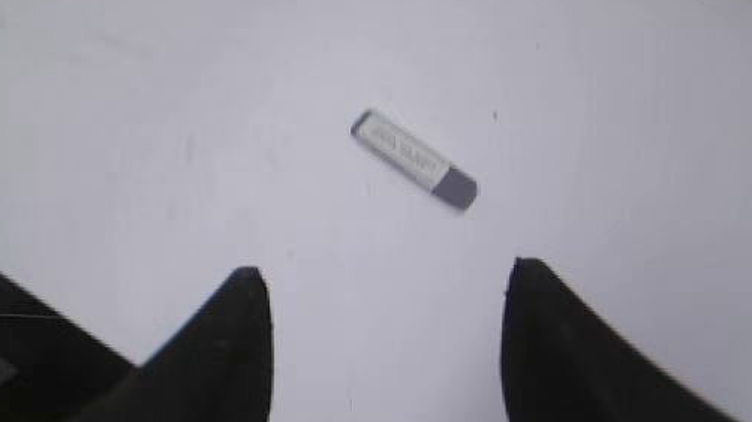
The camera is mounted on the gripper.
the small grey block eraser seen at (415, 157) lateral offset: 1.6 centimeters right
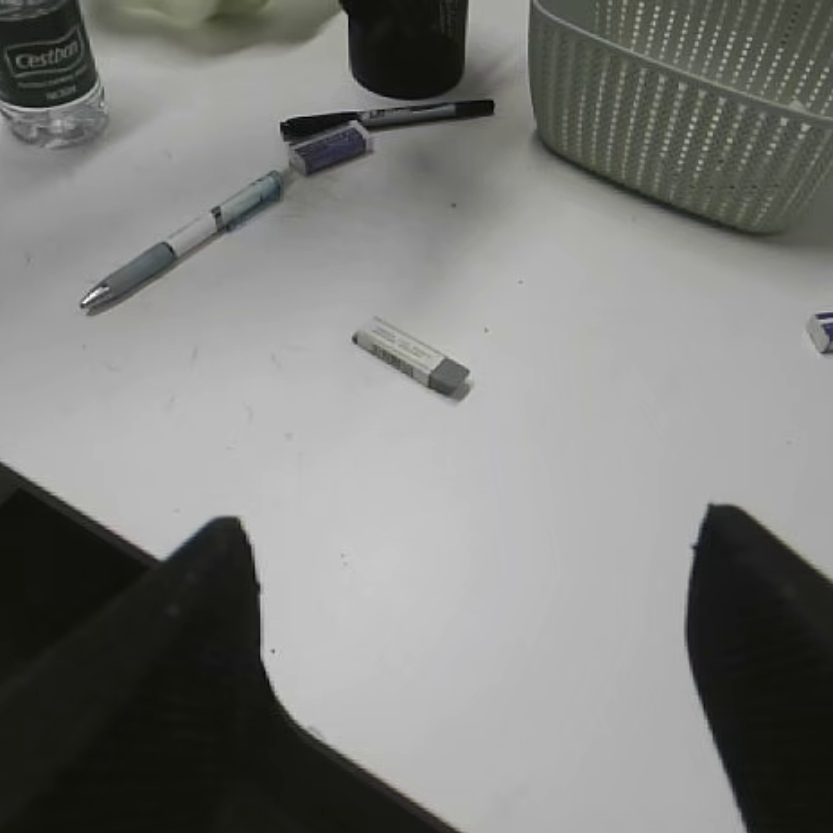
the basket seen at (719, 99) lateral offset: 12.8 centimeters right
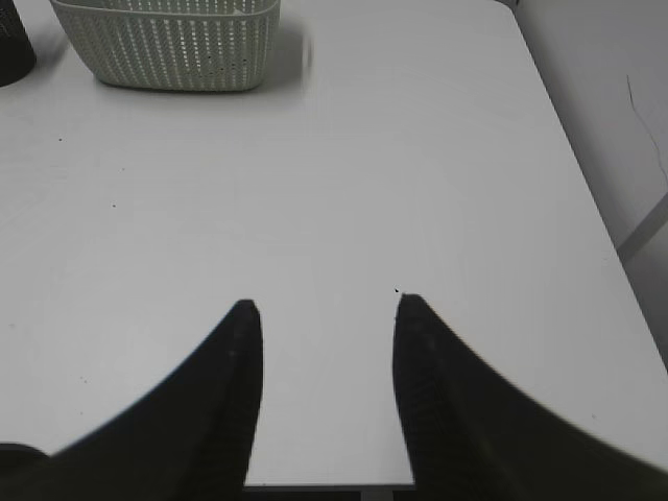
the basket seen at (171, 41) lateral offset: 13.3 centimeters left
